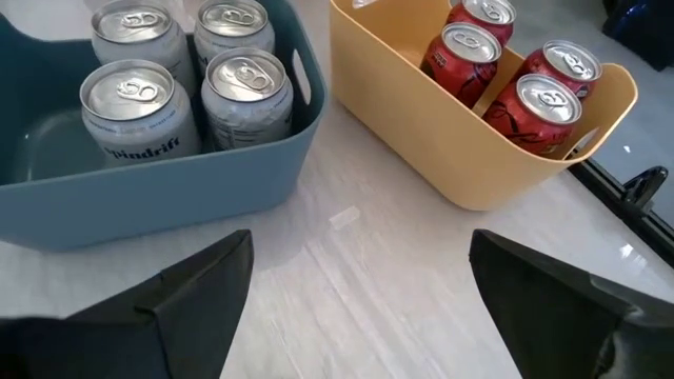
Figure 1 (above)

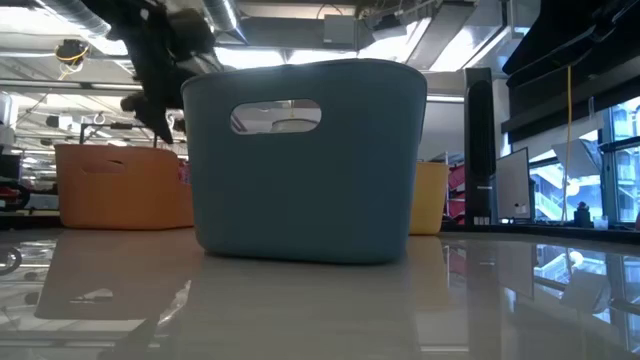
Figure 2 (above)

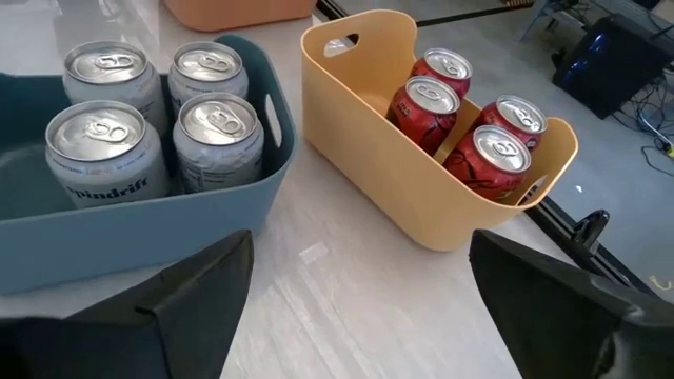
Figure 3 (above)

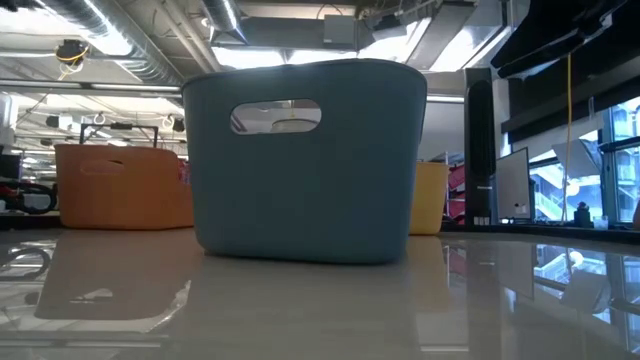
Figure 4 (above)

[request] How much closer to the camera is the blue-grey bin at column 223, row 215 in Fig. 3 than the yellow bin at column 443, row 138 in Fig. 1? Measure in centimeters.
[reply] 6.8 cm
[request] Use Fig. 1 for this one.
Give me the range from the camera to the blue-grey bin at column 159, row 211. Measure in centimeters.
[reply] 24.2 cm
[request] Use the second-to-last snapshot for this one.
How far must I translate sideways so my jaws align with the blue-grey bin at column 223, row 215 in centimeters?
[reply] left by 8.9 cm
